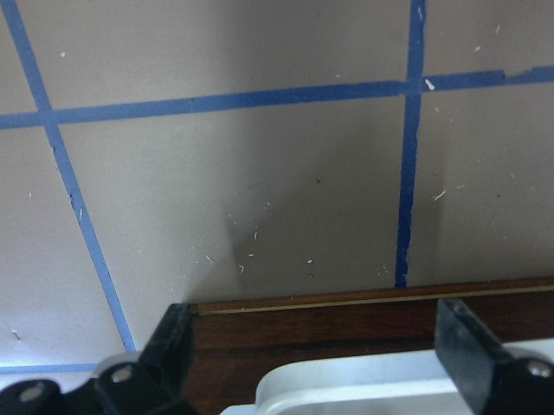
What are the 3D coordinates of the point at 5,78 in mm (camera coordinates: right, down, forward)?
(-179, -83, 259)

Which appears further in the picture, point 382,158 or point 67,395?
point 382,158

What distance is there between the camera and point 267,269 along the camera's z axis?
0.322m

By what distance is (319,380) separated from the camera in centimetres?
22.0

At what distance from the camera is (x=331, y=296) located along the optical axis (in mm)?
326

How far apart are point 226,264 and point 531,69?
24.8 cm

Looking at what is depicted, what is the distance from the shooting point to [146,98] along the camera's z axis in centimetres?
26.2

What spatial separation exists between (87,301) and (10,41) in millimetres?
207

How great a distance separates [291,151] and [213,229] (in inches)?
3.38

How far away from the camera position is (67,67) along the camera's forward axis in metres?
0.254

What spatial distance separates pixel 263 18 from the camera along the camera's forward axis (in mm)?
238

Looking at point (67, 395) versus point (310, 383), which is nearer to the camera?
point (67, 395)

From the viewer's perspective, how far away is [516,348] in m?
0.193

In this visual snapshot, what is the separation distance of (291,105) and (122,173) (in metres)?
0.129

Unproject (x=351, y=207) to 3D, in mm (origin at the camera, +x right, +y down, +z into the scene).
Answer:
(49, 1, 294)

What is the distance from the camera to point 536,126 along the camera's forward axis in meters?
0.262

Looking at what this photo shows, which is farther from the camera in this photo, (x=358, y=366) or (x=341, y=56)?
(x=341, y=56)

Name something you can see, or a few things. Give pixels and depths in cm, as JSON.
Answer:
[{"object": "handle", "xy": [389, 388], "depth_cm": 21.3}]
